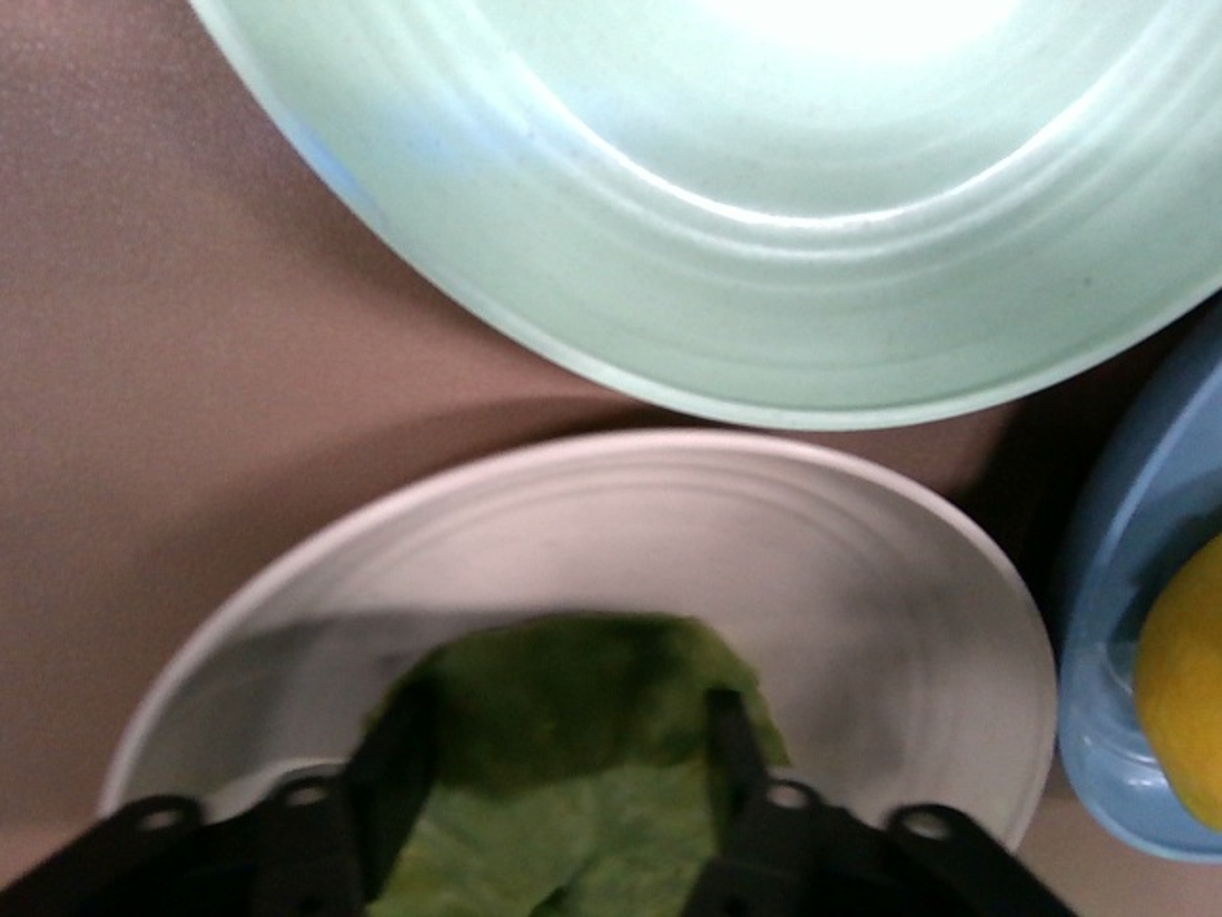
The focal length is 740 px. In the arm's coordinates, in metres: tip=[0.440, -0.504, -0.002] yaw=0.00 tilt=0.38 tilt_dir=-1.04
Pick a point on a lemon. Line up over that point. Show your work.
Lemon: at (1177, 679)
Going straight down, the gripper lands at: (570, 746)
Offset right in the picture: about 0.133 m
Offset up in the picture: about 0.012 m
Picture right, in the arm's axes = (cos(yaw), sin(yaw)) = (cos(0.00), sin(0.00)) = (1.000, 0.000)
Picture up, in the arm's axes = (-sin(yaw), cos(yaw)) = (0.000, 1.000)
Move = offset right * picture right + offset up * picture up = 0.133 * (1.000, 0.000) + 0.012 * (0.000, 1.000) = (0.133, 0.012) m
Goal = tip + move = (0.440, -0.504) + (0.133, 0.012) = (0.573, -0.492) m
Distance to move = sqrt(0.133^2 + 0.012^2) = 0.134 m
Lined up before moving (within 0.02 m)? 0.134 >= 0.02, so no
